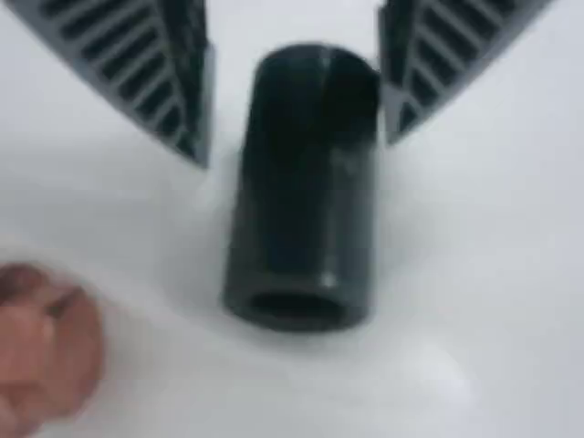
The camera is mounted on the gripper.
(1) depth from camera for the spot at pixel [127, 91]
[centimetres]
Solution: 7.7
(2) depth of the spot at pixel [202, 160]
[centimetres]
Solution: 10.1
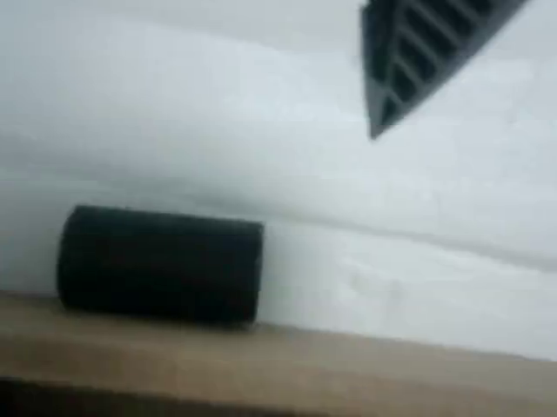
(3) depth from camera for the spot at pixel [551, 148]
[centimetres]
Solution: 13.8
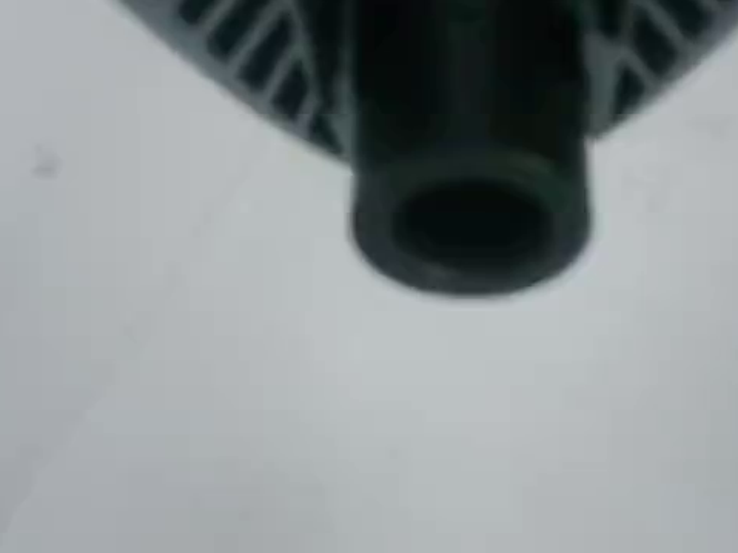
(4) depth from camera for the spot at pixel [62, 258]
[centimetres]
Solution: 21.5
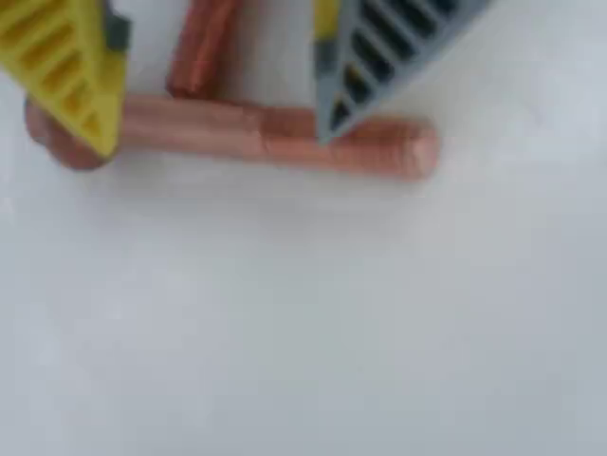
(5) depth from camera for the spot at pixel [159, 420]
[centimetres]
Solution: 14.1
